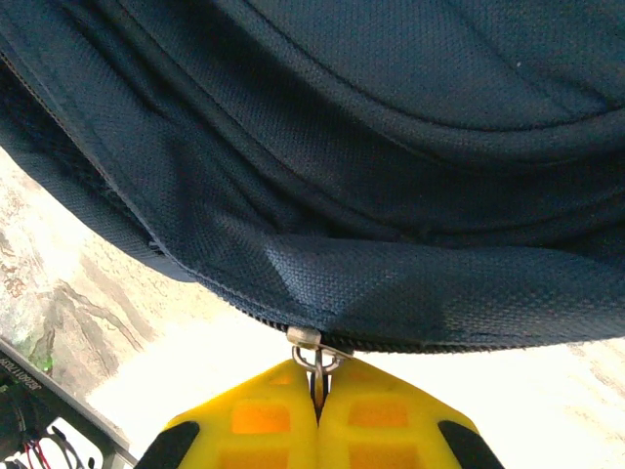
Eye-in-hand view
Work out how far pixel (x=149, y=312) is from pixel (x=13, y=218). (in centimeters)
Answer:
Around 13.6 cm
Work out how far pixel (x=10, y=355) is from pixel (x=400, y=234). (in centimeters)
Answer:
Around 34.1 cm
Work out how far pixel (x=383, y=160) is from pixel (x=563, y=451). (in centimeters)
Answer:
Around 15.3 cm
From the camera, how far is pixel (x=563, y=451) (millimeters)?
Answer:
Around 163 mm
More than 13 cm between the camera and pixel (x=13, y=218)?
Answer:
Yep
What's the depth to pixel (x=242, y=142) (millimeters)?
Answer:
Around 114 mm
